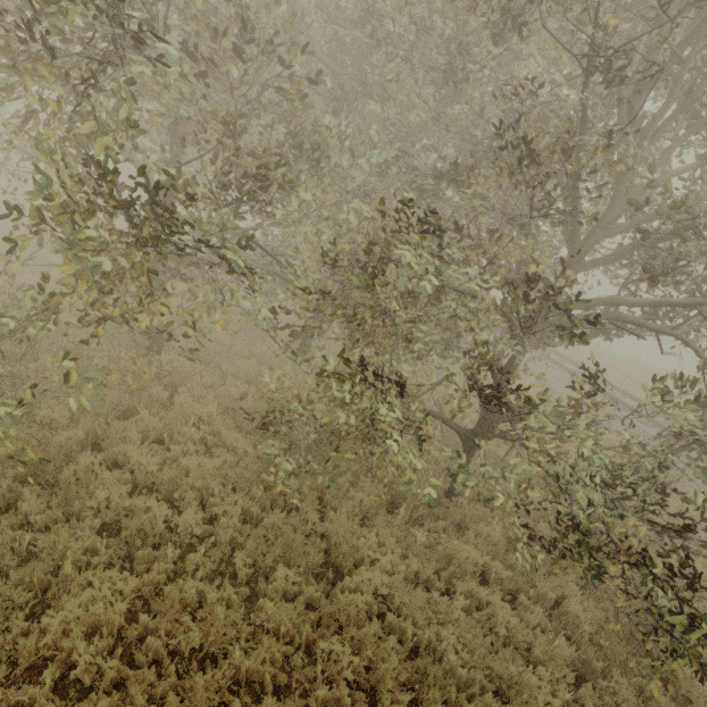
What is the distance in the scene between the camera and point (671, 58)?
5.79m

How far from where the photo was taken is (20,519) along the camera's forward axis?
209 inches

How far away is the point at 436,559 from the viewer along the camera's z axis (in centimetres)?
710

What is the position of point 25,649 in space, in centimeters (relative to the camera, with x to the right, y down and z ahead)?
(-327, 295, 394)

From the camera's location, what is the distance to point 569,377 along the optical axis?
18.0m

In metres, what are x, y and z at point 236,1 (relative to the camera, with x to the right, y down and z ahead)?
(-1.46, -4.33, 5.28)

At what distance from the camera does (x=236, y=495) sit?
6.86 meters

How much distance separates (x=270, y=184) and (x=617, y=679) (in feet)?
27.6

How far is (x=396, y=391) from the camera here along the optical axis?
5076 mm

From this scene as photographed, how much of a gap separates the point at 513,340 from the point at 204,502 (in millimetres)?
5088

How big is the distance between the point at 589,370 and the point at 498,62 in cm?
498

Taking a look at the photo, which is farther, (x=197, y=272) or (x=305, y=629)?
(x=197, y=272)

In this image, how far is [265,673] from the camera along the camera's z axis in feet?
15.5

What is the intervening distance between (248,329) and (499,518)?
882 cm

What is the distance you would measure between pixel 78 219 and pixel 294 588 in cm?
512

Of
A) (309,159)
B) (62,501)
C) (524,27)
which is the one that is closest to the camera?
(524,27)

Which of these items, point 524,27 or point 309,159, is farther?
point 309,159

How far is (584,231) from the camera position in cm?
1014

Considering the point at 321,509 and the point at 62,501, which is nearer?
the point at 62,501

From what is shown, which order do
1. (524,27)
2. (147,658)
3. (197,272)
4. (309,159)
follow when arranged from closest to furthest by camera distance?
1. (147,658)
2. (524,27)
3. (309,159)
4. (197,272)

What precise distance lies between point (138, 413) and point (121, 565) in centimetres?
343

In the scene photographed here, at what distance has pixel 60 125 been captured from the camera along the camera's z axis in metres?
3.81

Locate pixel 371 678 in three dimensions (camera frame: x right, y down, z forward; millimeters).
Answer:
(204, 3939, 5033)
